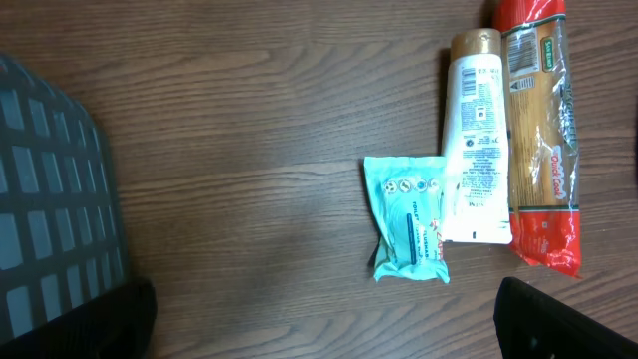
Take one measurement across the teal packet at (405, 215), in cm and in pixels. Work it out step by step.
True span ~ 12.1 cm
Opposite edges: (404, 156), (408, 278)
Apparent span = sqrt((408 - 404)**2 + (278 - 156)**2) = 122 px
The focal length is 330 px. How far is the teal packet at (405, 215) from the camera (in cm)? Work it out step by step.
Distance = focal length * true span / apparent span = 330 * 12.1 / 122 = 32.7 cm
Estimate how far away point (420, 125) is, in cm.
35.1
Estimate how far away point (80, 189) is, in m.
0.238
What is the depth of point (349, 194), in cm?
34.0
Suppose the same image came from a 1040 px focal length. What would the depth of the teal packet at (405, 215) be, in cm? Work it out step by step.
Distance = focal length * true span / apparent span = 1040 * 12.1 / 122 = 103.1 cm
